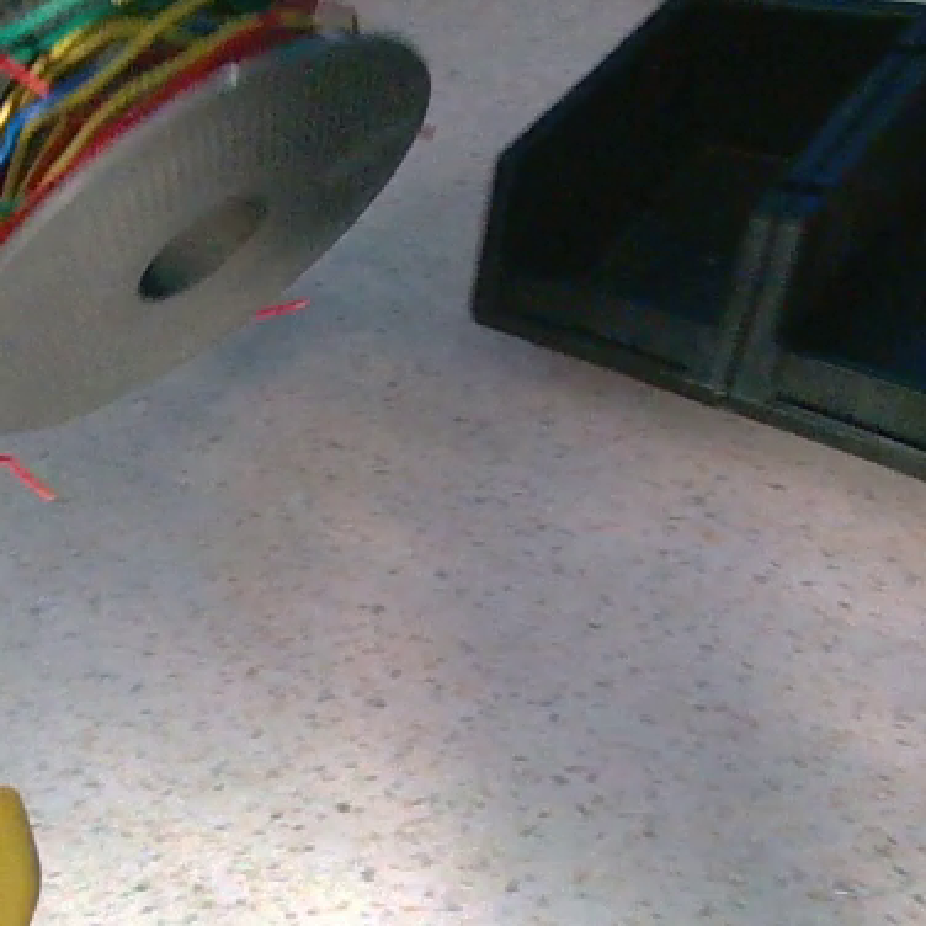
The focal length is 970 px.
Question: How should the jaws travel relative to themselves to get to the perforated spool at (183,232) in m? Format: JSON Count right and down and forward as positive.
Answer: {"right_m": -0.102, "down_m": -0.007, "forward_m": 0.241}

